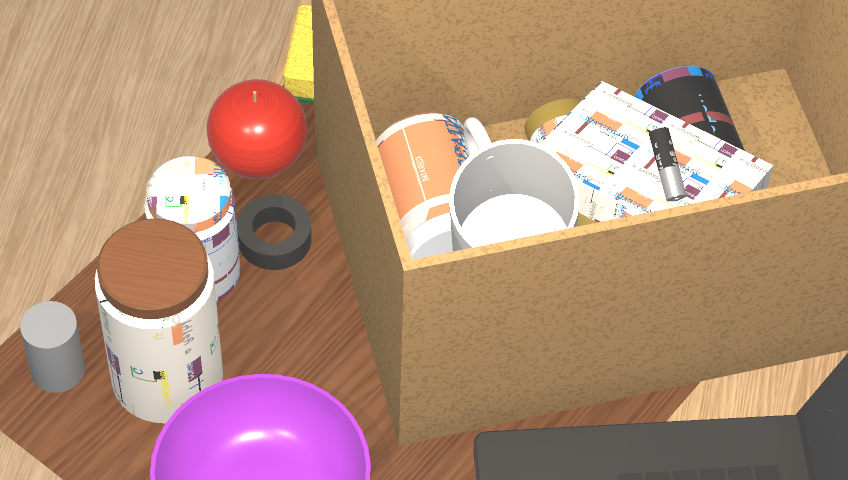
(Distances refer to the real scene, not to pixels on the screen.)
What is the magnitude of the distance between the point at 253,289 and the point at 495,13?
0.870ft

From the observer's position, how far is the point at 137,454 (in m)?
1.593

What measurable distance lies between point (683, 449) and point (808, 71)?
33.1 centimetres

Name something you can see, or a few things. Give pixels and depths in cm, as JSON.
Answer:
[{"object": "cylinder", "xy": [52, 346], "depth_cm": 157.1}]

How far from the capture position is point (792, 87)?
1.784 m

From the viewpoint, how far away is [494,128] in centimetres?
175.5

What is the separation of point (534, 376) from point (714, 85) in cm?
28.9

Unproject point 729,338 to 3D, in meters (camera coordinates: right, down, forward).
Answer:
(0.212, 0.068, 1.595)

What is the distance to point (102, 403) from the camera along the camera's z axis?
63.58 inches

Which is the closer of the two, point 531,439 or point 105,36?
point 531,439

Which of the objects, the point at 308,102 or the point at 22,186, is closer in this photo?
the point at 308,102

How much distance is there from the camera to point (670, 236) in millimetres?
1465

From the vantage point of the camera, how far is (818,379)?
1.640 metres

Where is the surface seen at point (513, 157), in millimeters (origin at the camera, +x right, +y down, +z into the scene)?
(60, -56, 1554)

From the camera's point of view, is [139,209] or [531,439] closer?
[531,439]

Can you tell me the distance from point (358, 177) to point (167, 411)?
0.214 meters

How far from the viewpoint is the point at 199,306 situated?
4.947 feet

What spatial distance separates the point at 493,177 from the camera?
1584 millimetres
